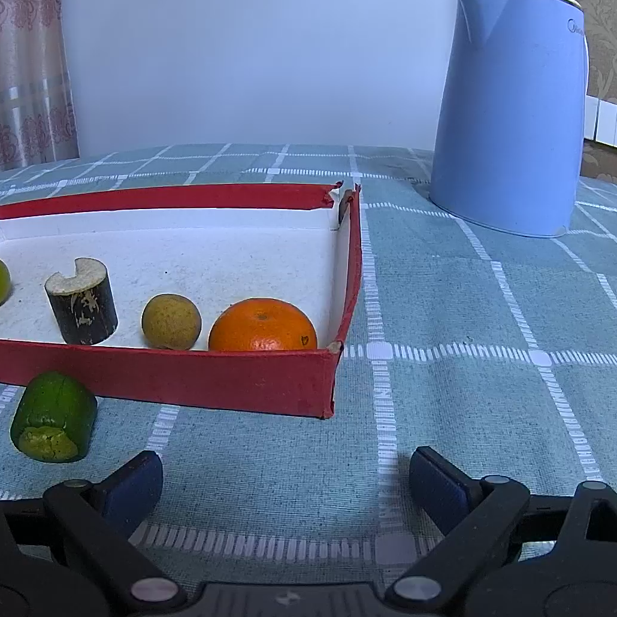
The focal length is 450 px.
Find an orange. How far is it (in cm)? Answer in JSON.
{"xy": [256, 323], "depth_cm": 17.8}
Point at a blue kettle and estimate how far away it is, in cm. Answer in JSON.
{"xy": [509, 142], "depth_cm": 31.1}
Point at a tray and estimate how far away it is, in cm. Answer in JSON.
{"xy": [220, 244], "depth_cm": 30.8}
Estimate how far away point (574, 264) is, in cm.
30.1
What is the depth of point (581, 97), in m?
0.283
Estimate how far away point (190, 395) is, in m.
0.181
